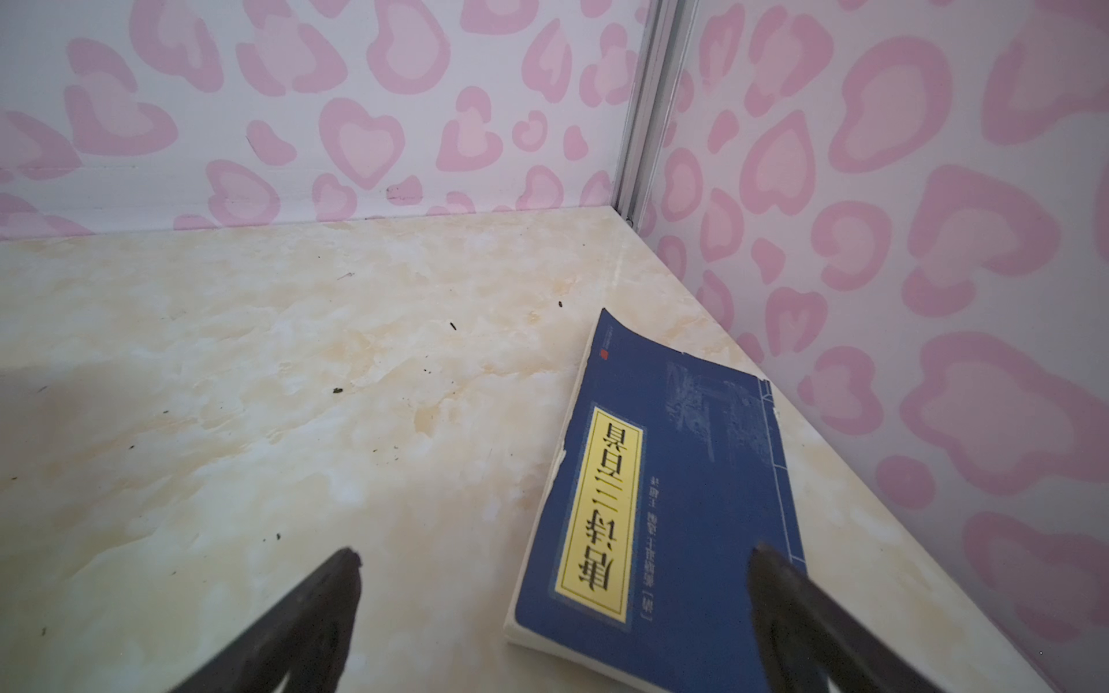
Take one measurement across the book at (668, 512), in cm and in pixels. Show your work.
Real size ≈ 12.9 cm
Opposite edges: (548, 477), (802, 552)
Size in the image = √((802 − 548)² + (552 − 477)²) = 265 px
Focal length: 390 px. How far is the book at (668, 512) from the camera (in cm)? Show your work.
Depth = focal length × real size / size in the image = 390 × 12.9 / 265 = 19.0 cm
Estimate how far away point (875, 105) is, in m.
0.26
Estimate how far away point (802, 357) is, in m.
0.33
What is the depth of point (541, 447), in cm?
22.5
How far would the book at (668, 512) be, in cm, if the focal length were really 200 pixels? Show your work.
Depth = focal length × real size / size in the image = 200 × 12.9 / 265 = 9.7 cm
